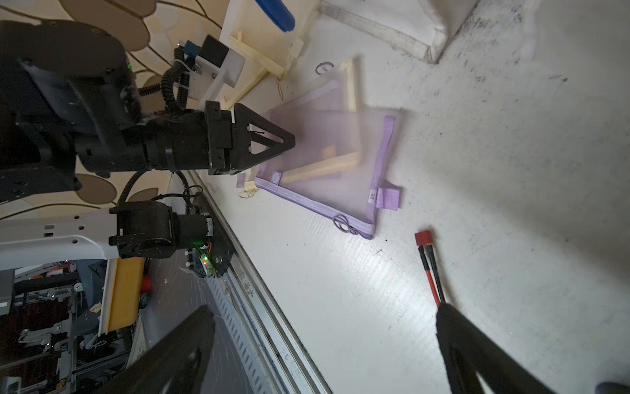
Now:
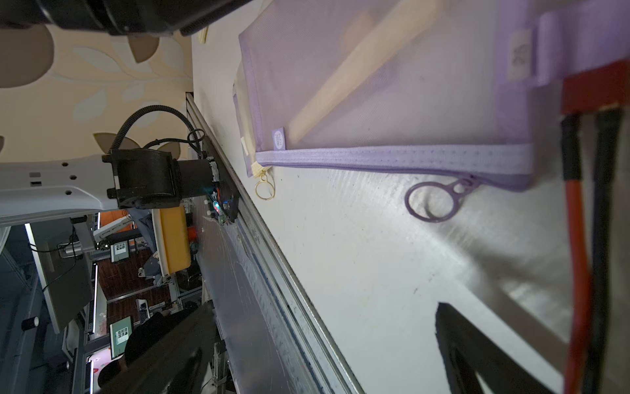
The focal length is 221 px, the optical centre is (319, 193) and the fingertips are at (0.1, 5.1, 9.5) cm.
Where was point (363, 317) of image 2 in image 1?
[351, 352]
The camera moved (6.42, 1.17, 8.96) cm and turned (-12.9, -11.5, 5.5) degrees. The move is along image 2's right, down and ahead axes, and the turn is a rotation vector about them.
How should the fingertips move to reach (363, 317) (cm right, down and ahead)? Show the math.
Same point in image 1: (351, 352)
Lens distortion: small
Corrected for the turn = (351, 352) rotated by (12.9, 11.5, -5.5) degrees = (404, 287)
Parallax in x = 404 - 363 = 41 px
Pixels from centre = 404 - 319 = 85 px
Depth = (focal length × move right - pixels from centre × move ahead) / parallax = (221 × 6.42 - 85 × 8.96) / 41 = (1418.82 - 761.6) / 41 = 657.22 / 41 = 16.0 cm
Right of the camera ≈ 3.2 cm
Down from the camera ≈ 8.4 cm
Offset = (right, down, depth) - fingertips = (3.2, 8.4, 16.0) - (0.1, 5.1, 9.5) = (3.1, 3.3, 6.5) cm
Would the fingertips close on that exact spot? no
